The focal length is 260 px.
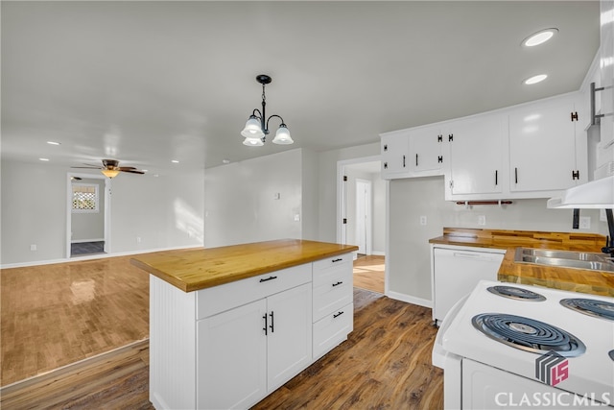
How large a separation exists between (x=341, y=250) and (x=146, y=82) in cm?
215

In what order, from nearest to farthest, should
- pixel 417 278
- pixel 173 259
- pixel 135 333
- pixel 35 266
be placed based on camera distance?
pixel 173 259, pixel 135 333, pixel 417 278, pixel 35 266

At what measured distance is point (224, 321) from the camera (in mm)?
1418

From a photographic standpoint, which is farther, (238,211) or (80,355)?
(238,211)

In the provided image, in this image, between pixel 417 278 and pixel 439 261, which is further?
pixel 417 278

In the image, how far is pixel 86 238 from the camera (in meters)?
8.72

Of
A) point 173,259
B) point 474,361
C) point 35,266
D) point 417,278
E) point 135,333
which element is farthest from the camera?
point 35,266

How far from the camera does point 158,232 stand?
24.5 feet

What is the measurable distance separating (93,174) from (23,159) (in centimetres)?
126

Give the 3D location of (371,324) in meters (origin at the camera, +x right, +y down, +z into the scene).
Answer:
(0.71, 1.31, 2.84)

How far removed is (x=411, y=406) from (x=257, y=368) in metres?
1.02

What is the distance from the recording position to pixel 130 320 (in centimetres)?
292

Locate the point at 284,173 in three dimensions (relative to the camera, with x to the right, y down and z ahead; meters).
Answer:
(-0.41, -0.58, 4.70)

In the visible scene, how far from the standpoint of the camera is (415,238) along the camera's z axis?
348cm

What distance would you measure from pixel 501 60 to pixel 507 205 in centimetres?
163

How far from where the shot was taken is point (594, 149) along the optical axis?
220 centimetres

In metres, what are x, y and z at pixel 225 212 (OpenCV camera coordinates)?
(-1.93, 0.18, 6.16)

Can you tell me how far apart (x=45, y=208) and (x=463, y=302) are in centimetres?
816

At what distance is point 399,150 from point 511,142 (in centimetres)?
116

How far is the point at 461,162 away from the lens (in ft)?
9.41

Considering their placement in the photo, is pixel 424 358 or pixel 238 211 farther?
pixel 238 211

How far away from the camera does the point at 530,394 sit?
674 millimetres

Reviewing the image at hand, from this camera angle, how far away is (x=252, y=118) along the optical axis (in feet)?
6.19
